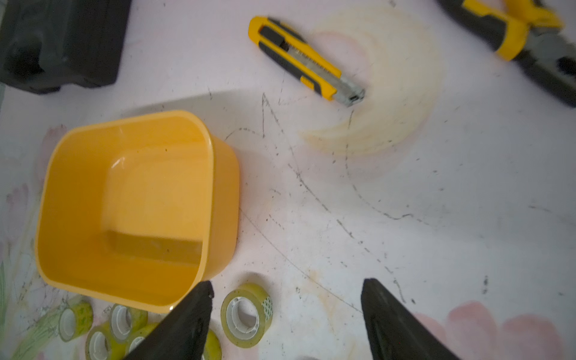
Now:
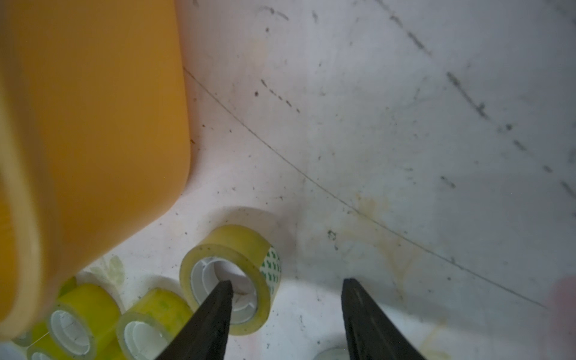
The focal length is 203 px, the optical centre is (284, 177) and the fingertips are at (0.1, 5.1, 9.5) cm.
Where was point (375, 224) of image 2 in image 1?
[317, 284]
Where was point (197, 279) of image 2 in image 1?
[229, 316]
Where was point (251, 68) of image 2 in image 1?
[265, 209]
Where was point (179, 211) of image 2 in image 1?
[223, 274]
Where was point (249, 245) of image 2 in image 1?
[258, 291]
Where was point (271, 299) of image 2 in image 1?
[265, 324]
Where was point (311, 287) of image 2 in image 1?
[288, 322]
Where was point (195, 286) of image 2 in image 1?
[228, 321]
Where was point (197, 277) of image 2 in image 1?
[229, 314]
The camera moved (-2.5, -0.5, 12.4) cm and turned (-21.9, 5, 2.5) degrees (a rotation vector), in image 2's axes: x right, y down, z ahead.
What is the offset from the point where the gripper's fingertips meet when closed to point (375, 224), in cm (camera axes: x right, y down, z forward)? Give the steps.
In image 1: (317, 284)
Lens distortion: small
With the camera's turn undone = (317, 284) rotated by (21.9, -5, -2.5) degrees = (299, 196)
Parallax in x = 299 - 375 = -76 px
Pixels from centre = 299 - 284 = 15 px
Depth = (focal length * move right - pixels from centre * move ahead) / parallax = (203 * (-2.5) - 15 * 12.4) / (-76) = (-507.5 - 186) / (-76) = -693.5 / (-76) = 9.1 cm
Right of the camera = (x - centre x) * depth / focal length = (375 - 284) * 9.1 / 203 = 4.1 cm
Down from the camera = (y - centre y) * depth / focal length = (224 - 177) * 9.1 / 203 = 2.1 cm
Offset = (right, down, depth) - fingertips = (4.1, 2.1, 9.1) - (0.1, 5.1, 9.5) = (4.0, -3.0, -0.4) cm
Would the fingertips close on that exact spot? no
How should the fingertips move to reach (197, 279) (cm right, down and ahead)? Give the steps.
In image 1: (229, 316)
Lens distortion: small, but non-square pixels can throw off triangulation
Estimated depth ≈ 10.3 cm
Right of the camera ≈ -4.4 cm
Down from the camera ≈ 4.9 cm
Offset = (right, down, depth) - fingertips = (-4.4, 4.9, 10.3) - (0.1, 5.1, 9.5) = (-4.5, -0.2, 0.8) cm
Would the fingertips close on that exact spot? maybe
